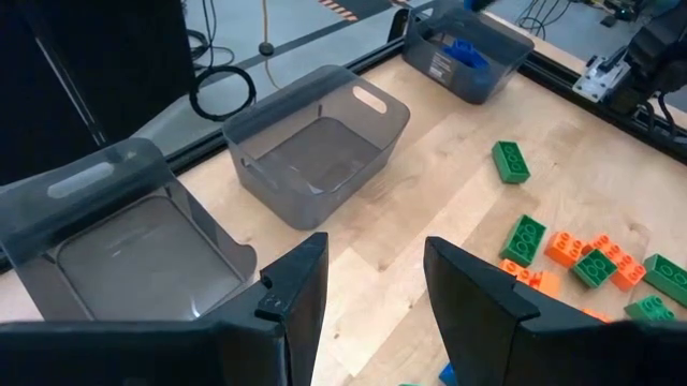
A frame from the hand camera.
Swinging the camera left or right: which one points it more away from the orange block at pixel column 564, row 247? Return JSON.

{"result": "left"}

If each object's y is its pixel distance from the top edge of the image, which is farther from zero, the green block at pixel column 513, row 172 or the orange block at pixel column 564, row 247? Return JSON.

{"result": "the orange block"}

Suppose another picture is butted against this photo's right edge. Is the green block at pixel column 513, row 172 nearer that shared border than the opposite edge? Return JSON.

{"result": "yes"}

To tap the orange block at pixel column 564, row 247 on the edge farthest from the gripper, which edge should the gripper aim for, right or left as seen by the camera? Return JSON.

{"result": "right"}

